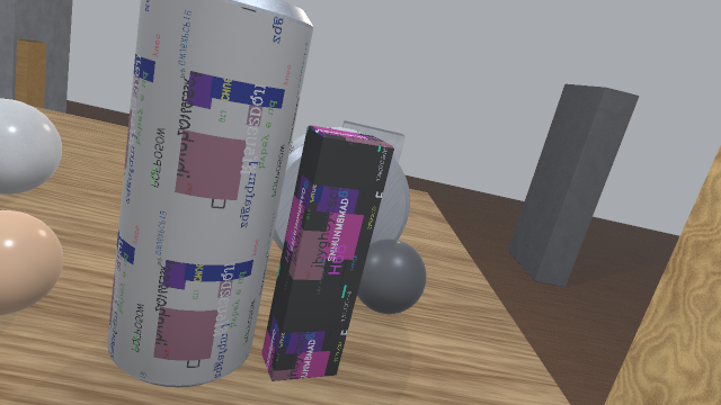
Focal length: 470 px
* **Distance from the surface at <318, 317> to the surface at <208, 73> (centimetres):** 10
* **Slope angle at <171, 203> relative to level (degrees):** 90
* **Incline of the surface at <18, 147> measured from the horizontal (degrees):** 76
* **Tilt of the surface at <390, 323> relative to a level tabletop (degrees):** 0
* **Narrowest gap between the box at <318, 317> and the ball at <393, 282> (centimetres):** 4
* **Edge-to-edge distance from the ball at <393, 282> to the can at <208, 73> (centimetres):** 6
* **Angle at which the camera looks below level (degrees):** 15
